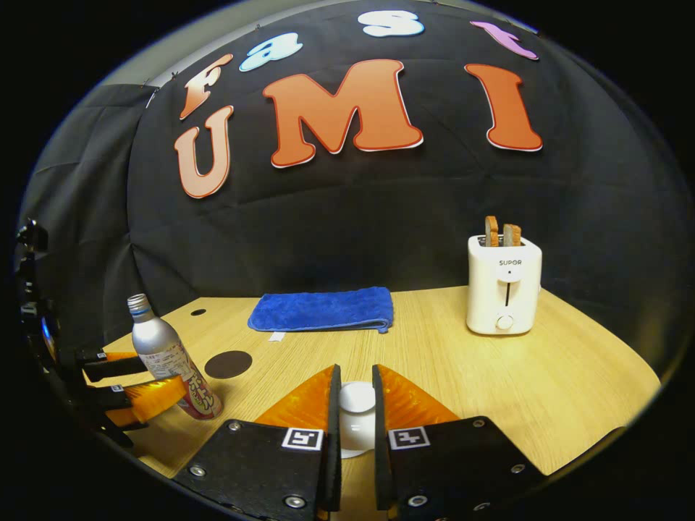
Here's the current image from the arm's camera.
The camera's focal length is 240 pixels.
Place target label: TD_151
### Find the distance between the point located at x=228, y=364 and the camera. No need to be exact. Reply in plain English.
Looking through the camera, the point located at x=228, y=364 is about 13 inches away.

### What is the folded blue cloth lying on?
The folded blue cloth is lying on the light wooden table.

### Is the separation between the bottle located at x=166, y=358 and the camera under 4 inches?
no

### Any idea how far the white teacup lid located at x=357, y=405 is from the bottle located at x=166, y=358? No need to be exact. Reply in plain English.
The actual distance between the white teacup lid located at x=357, y=405 and the bottle located at x=166, y=358 is close to 8 inches.

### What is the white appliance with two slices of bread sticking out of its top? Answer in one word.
Toaster

### I need to know which is nearer the camera, the white teacup lid located at x=357, y=405 or the white toaster located at x=504, y=286. Reply in plain English.
For the white teacup lid located at x=357, y=405 versus the white toaster located at x=504, y=286, closer to the camera is the white teacup lid.

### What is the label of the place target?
TD_151

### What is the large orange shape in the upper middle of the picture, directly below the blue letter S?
It is a large letter M.

